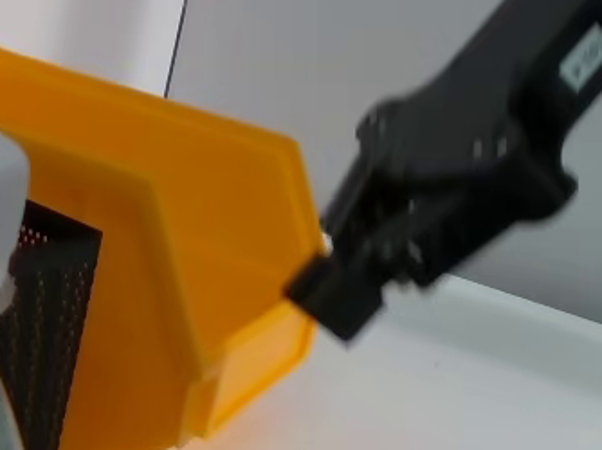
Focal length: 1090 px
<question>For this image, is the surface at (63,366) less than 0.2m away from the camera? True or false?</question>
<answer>false</answer>
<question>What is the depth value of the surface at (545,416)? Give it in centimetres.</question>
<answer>approximately 57.5cm</answer>
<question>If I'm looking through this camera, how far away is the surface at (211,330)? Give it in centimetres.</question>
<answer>approximately 47.3cm</answer>
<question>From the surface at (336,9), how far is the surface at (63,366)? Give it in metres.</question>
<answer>approximately 0.514m</answer>
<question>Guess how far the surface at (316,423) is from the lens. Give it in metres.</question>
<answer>approximately 0.504m</answer>
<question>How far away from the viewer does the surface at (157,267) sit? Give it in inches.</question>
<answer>approximately 14.9in</answer>
